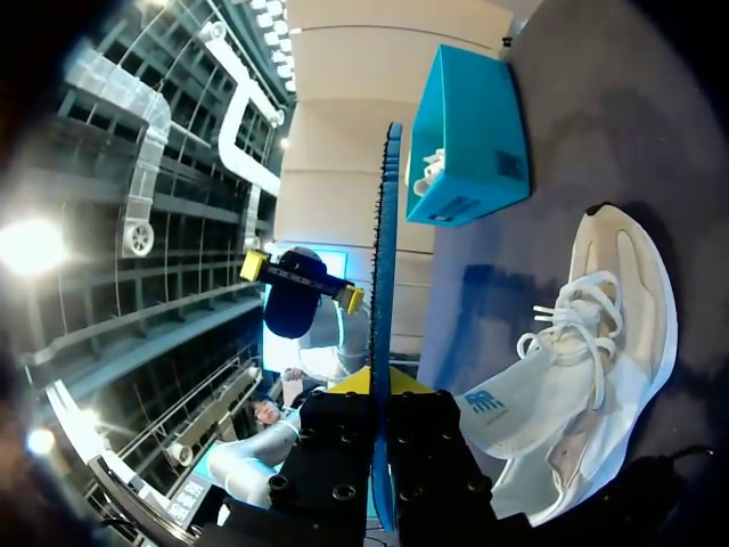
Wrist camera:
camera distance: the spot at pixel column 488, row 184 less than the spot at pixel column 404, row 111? Yes.
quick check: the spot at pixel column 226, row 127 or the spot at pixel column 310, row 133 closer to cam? The spot at pixel column 310, row 133.
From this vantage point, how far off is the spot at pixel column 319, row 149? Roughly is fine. 186 cm.
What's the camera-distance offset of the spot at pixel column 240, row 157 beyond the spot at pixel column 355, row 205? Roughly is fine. 193 cm.
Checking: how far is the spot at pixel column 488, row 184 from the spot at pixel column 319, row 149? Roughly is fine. 200 cm.
